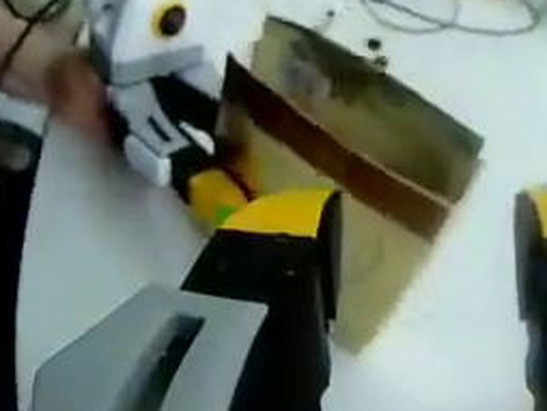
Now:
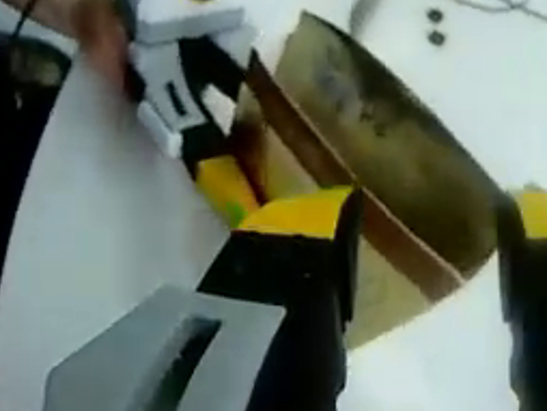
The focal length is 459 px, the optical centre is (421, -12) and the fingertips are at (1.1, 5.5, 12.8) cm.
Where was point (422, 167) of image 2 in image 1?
[393, 125]
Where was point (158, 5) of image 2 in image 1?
[130, 45]
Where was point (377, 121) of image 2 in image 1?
[345, 96]
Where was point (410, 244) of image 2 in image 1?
[404, 190]
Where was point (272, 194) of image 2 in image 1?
[259, 191]
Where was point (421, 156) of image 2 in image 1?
[389, 115]
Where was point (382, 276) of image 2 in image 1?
[377, 236]
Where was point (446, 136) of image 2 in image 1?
[412, 98]
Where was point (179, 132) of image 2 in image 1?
[167, 156]
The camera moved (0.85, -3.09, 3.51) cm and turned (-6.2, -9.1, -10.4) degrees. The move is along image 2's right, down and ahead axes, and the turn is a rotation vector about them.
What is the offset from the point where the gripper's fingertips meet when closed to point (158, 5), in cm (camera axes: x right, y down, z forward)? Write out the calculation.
Match in image 1: (130, 45)
Lens distortion: too large to triangulate
Estimated depth: about 22.0 cm
Right of the camera: about -14.3 cm
Down from the camera: about 0.9 cm
From the fingertips = (right, down, depth) - fingertips = (-14.3, 0.9, 22.0) - (1.1, 5.5, 12.8) = (-15.4, -4.6, 9.2) cm
If I closed now, would that point be between the fingertips? no
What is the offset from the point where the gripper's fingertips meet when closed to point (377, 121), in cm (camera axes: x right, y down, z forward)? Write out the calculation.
Match in image 1: (345, 96)
Lens distortion: small
With the camera's turn undone = (345, 96) rotated by (6.2, 9.1, 10.4) degrees = (406, 35)
Shift in y = 35 - 121 = -86 px
Pixels from centre = 35 - (-12) = 47 px
Depth = (focal length * move down - pixels from centre * move ahead) / shift = (459 * (-3.09) - 47 * 3.51) / (-86) = (-1418.31 - 164.97) / (-86) = -1583.28 / (-86) = 18.4 cm
Right of the camera: about -1.8 cm
Down from the camera: about 5.5 cm
From the fingertips = (right, down, depth) - fingertips = (-1.8, 5.5, 18.4) - (1.1, 5.5, 12.8) = (-2.9, 0.0, 5.6) cm
If I closed now, would that point be between the fingertips? no
